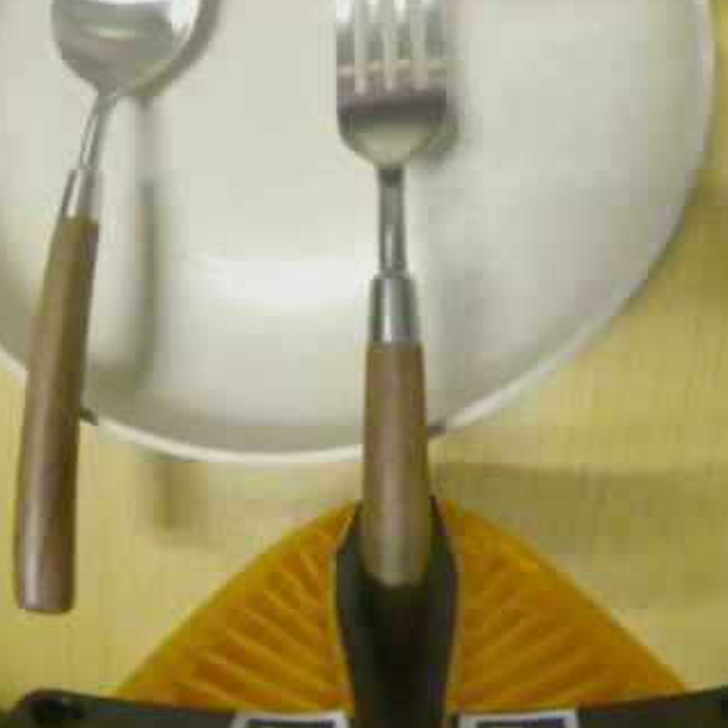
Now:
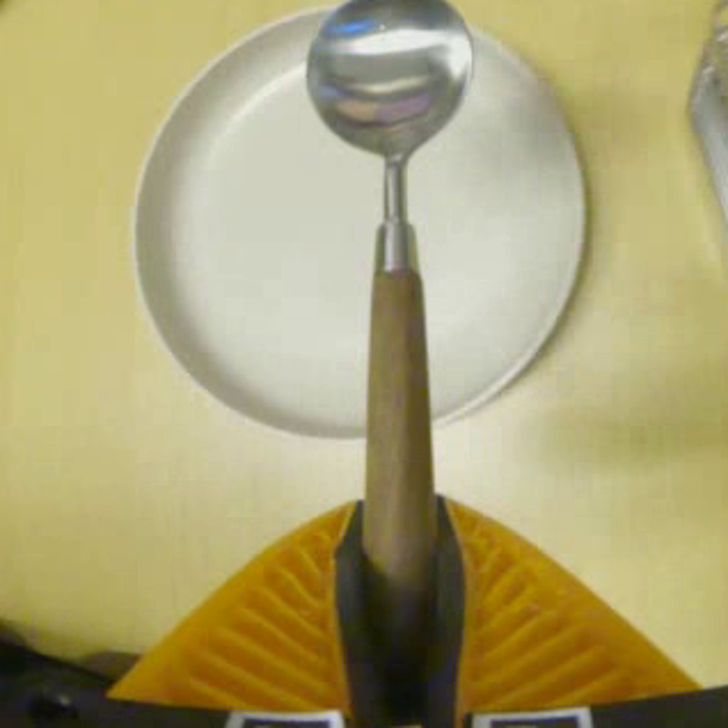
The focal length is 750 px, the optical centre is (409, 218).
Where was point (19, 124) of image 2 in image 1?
out of view
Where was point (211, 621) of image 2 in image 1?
on the gripper
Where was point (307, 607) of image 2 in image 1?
on the gripper
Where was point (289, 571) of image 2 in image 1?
on the gripper
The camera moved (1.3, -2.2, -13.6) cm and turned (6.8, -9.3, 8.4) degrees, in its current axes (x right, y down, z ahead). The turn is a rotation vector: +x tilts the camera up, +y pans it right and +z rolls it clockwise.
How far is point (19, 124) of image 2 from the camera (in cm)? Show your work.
In image 1: out of view, so can't triangulate
Depth by eye: about 41.1 cm
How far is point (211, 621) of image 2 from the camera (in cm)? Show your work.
In image 1: it moves with the camera, so can't triangulate
Depth by eye: about 9.2 cm
